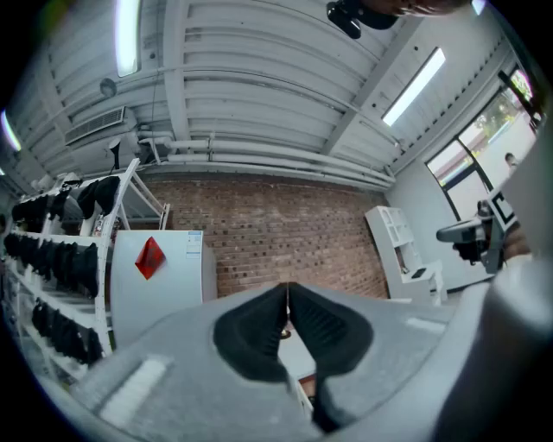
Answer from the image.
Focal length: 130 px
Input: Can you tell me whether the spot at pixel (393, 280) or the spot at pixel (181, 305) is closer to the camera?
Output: The spot at pixel (181, 305)
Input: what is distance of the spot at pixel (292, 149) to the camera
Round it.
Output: 1.4 meters
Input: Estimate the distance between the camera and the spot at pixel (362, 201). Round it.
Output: 2.1 meters
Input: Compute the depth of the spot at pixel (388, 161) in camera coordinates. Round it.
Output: 2.1 meters
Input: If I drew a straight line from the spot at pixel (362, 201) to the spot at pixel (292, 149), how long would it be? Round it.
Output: 1.6 meters
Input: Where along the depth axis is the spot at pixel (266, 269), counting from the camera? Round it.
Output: 1.2 meters
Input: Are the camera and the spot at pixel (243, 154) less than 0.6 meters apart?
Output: No
